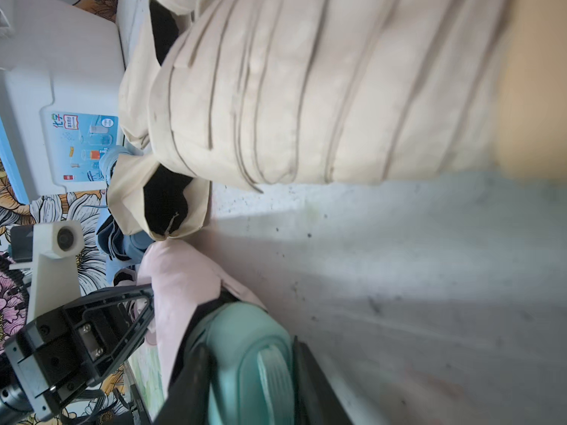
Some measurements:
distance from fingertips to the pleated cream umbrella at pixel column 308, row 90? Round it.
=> around 3 inches
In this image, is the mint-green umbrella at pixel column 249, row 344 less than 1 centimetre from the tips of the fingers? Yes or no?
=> no
